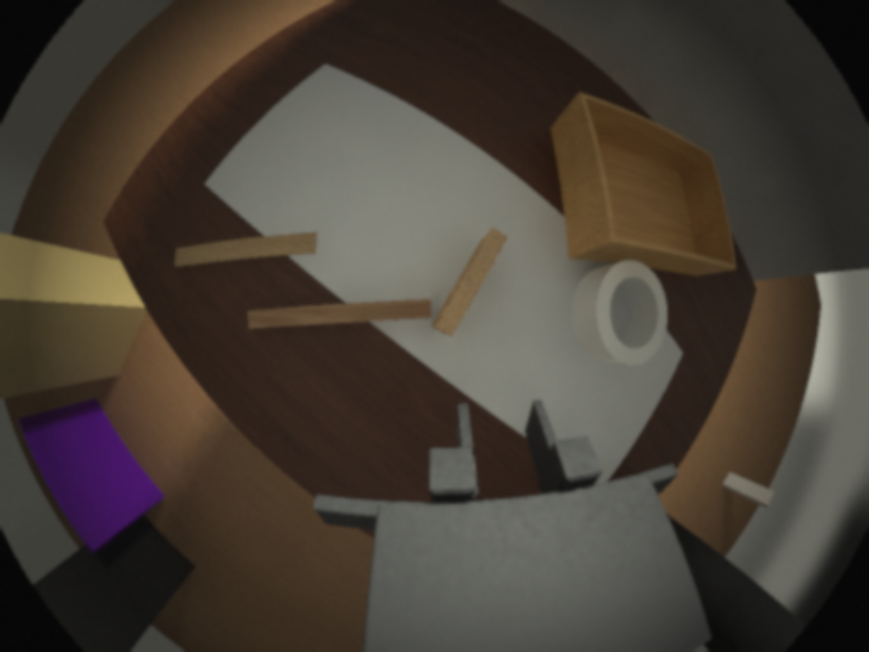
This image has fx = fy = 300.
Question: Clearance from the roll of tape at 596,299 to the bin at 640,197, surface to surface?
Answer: about 0.6cm

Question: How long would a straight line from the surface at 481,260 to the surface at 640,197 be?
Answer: about 27.5cm

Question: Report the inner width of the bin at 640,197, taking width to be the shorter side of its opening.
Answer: about 16.5cm

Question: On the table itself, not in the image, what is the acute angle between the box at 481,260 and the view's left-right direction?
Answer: about 60°

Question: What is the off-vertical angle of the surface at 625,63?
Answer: about 0°

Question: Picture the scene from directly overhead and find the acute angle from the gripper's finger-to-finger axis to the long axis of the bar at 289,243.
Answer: about 0°

